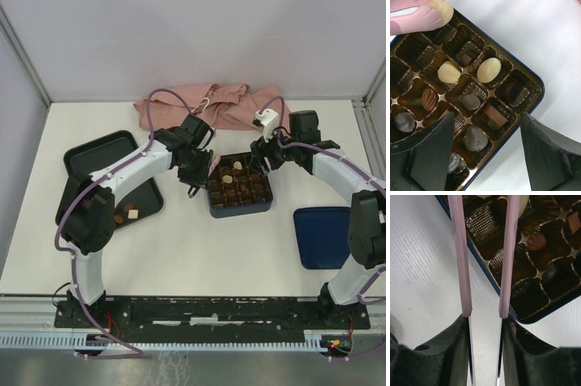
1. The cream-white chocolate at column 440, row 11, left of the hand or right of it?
left
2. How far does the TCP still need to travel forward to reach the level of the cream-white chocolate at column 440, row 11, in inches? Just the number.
3.0
